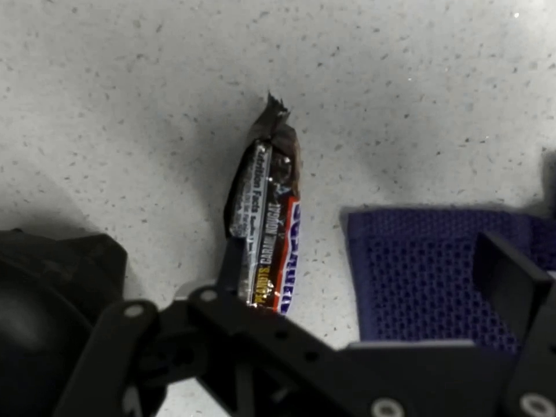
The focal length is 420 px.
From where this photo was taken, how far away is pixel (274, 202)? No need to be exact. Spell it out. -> seventeen centimetres
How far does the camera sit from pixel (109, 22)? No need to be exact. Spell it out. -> eighteen centimetres
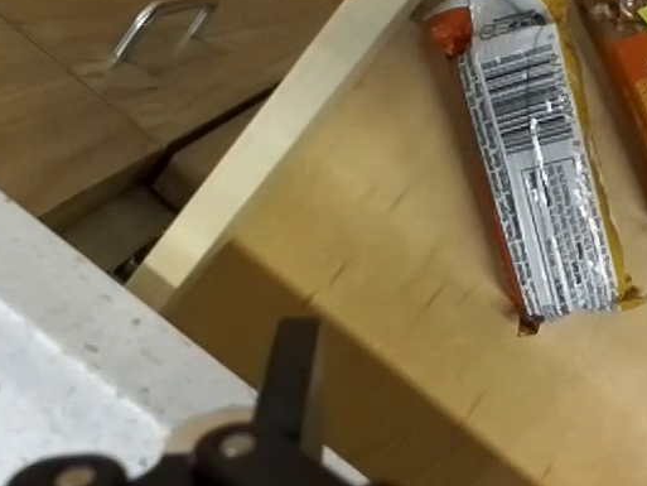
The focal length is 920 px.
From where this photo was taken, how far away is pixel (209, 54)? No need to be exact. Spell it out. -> fifty-four centimetres
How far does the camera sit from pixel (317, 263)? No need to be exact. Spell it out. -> thirty-six centimetres
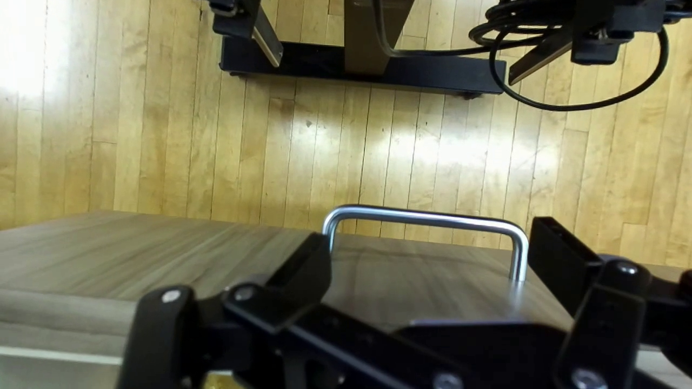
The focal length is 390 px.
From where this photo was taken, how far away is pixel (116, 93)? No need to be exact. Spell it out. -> ninety-three centimetres
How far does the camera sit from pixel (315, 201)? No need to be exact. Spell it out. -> ninety-four centimetres
